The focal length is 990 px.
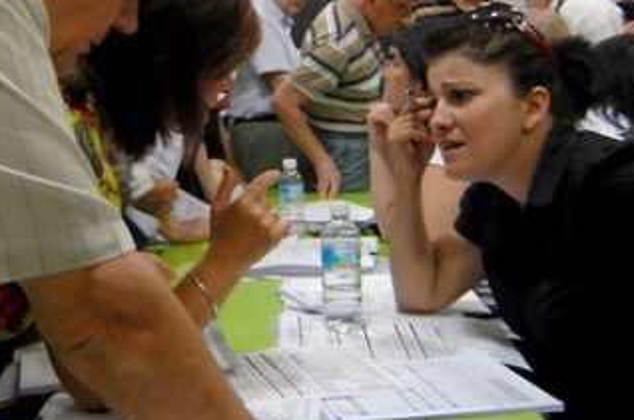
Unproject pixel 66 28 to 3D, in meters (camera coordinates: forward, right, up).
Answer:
(1.09, -0.28, 0.20)

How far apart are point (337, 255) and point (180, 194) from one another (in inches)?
36.0

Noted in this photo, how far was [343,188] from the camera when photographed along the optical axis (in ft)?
12.2

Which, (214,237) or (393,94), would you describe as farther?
(393,94)

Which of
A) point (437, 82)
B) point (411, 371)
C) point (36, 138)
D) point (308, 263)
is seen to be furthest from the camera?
point (308, 263)

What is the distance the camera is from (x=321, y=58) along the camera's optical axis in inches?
141

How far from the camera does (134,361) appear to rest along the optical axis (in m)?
0.86

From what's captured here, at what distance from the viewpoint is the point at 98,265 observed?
0.83m

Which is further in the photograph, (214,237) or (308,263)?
(308,263)

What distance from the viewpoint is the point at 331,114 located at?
12.1 ft

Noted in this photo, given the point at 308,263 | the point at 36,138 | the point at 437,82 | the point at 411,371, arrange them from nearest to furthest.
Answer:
the point at 36,138 → the point at 411,371 → the point at 437,82 → the point at 308,263

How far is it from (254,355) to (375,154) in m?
1.09

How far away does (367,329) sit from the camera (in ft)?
5.58

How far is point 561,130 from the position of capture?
1.71 m

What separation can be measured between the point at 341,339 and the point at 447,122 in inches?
17.1

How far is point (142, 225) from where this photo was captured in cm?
248

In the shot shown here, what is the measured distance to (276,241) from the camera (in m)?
1.52

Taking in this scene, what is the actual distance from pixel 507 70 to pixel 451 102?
0.38ft

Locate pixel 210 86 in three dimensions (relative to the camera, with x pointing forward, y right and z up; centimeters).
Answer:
(189, -20, 24)

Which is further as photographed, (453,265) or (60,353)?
(453,265)

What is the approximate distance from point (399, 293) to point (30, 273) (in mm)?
1140

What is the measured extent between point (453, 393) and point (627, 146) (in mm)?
504

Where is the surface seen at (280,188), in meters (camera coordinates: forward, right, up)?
(3.21, -0.12, 0.07)
